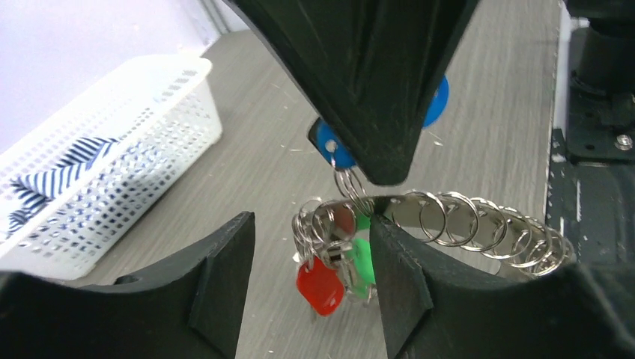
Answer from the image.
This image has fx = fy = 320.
Prompt: Imagine walking toward the camera from a point far beyond both objects along its line of sight. Which would you reach first, the green-headed key @ (362, 258) or the blue-headed key @ (332, 146)?
Response: the green-headed key

Prompt: If pixels are streamed from the bottom row upward, does the green-headed key @ (362, 258) arrive before the blue-headed key @ (332, 146)?
Response: yes

